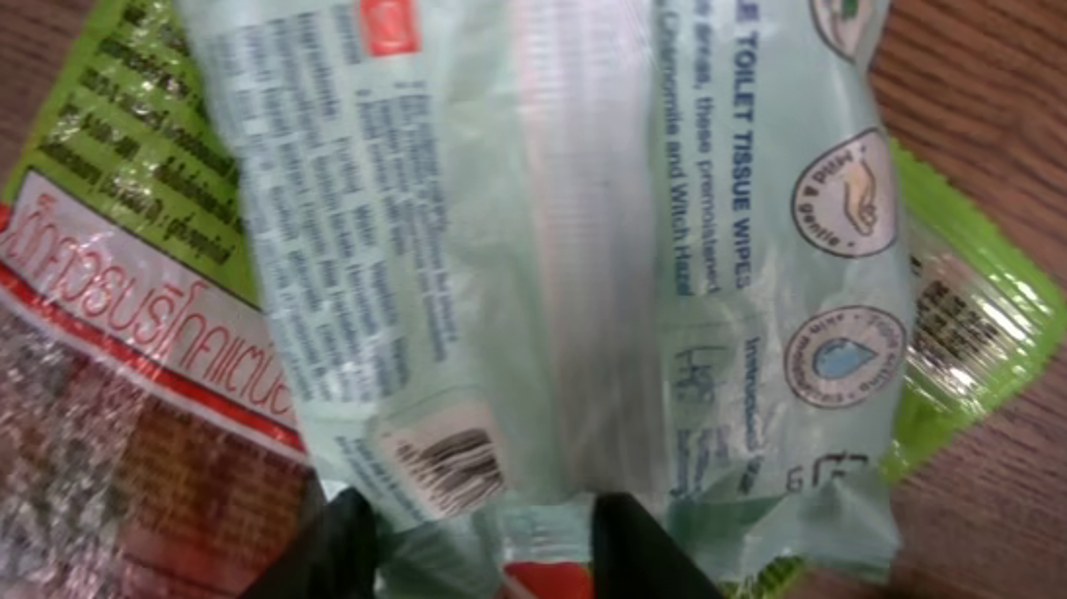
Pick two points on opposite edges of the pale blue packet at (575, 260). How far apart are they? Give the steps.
True size ≈ 7.5 cm
Opposite edges: (260, 276), (902, 244)
Size in pixels = sqrt((902 - 260)^2 + (276 - 244)^2) = 643 px
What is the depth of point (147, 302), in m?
0.09
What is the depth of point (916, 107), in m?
0.10
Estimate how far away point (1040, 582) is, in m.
0.12
